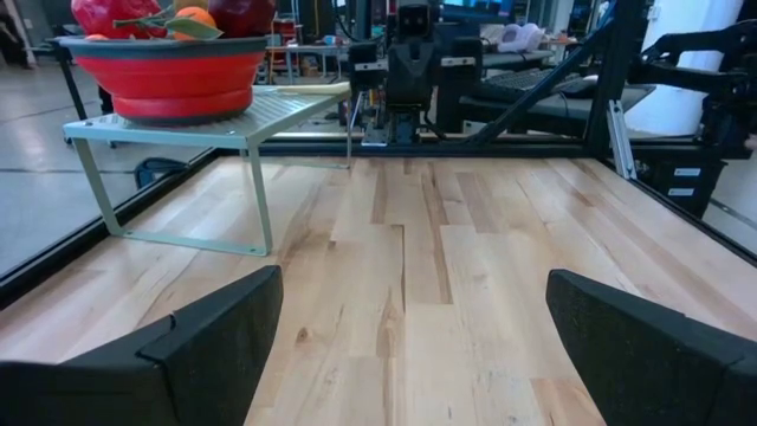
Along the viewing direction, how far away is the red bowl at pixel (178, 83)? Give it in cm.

39.4 cm

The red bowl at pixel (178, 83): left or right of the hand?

left

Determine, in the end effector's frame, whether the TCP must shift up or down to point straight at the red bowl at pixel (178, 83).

up

